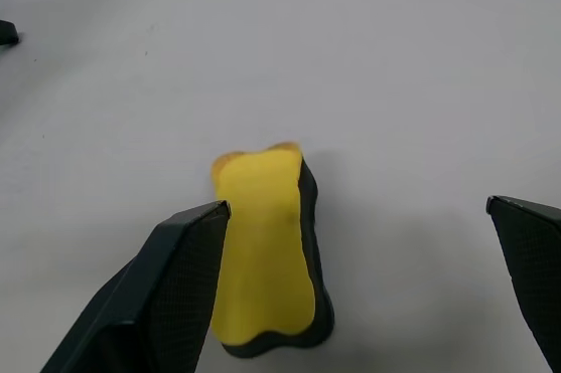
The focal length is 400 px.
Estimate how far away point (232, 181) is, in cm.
14.1
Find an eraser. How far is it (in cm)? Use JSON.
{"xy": [264, 255], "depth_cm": 12.5}
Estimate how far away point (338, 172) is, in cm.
16.0
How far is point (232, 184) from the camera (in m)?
0.140
